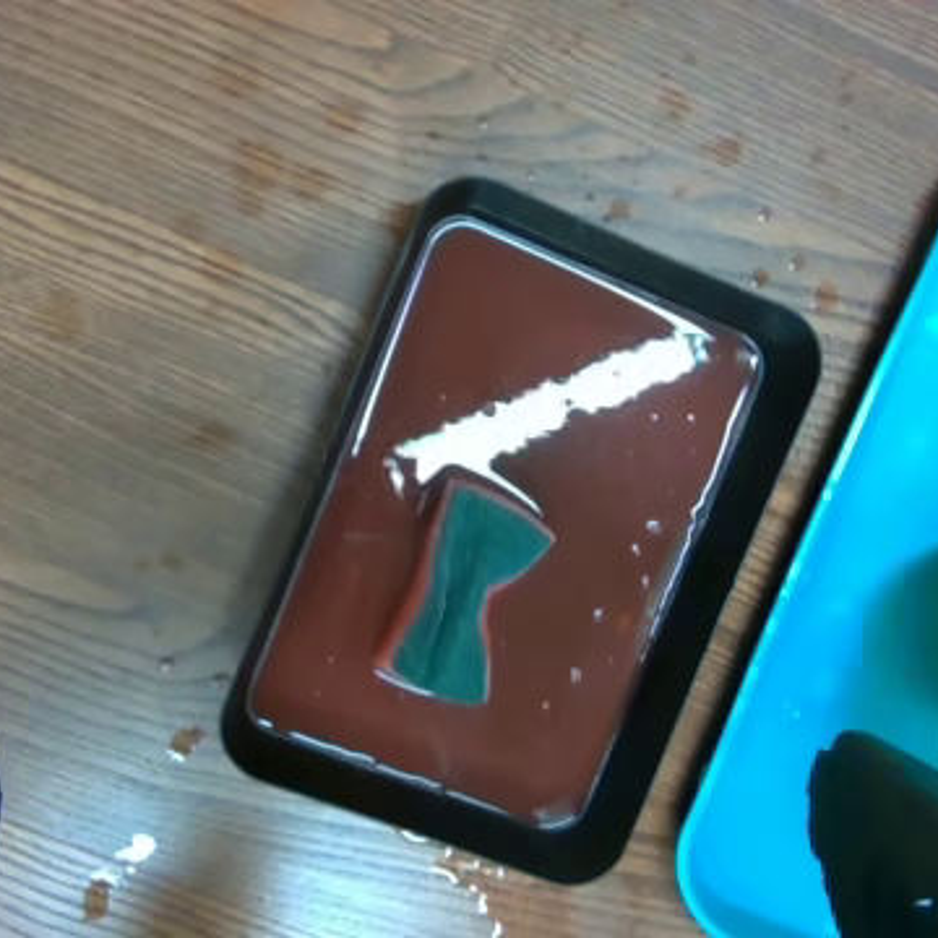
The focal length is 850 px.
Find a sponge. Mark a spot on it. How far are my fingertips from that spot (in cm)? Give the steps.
Where the fingertips would meet: at (399, 770), depth ≈ 9.5 cm
Sponge: at (488, 543), depth ≈ 39.4 cm
Forward = object depth - fingertip depth = 39.4 - 9.5 = 29.9 cm
Right of the fingertips ≈ 3.8 cm
Down from the fingertips ≈ 0.0 cm
Straight-line distance = √(forward² + right² + down²) = √(29.9² + 3.8² + 0.0²) = 30.1 cm
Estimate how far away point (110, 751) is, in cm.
39.1
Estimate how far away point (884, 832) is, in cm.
8.2
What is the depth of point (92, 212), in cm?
37.6
